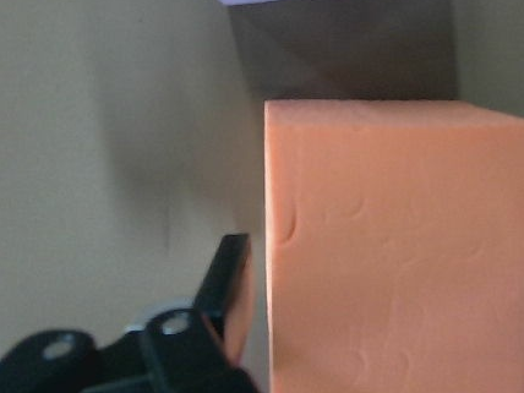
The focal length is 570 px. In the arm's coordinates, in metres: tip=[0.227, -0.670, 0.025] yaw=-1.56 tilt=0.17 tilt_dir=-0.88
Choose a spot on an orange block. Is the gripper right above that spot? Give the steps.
Orange block: pixel (405, 256)
Where the gripper would land: (381, 256)
Error right in the picture: about -0.002 m
Error up in the picture: about 0.013 m
Picture right, in the arm's axes = (cos(yaw), sin(yaw)) = (cos(-1.56), sin(-1.56)) = (0.011, -1.000)
Picture up, in the arm's axes = (-sin(yaw), cos(yaw)) = (1.000, 0.011)
Move = error right * picture right + error up * picture up = -0.002 * (0.011, -1.000) + 0.013 * (1.000, 0.011) = (0.013, 0.002) m
Goal = tip + move = (0.227, -0.670) + (0.013, 0.002) = (0.240, -0.668) m
Distance to move = sqrt(0.013^2 + 0.002^2) = 0.013 m
Lined up (within 0.02 m)? 0.013 < 0.02, so yes
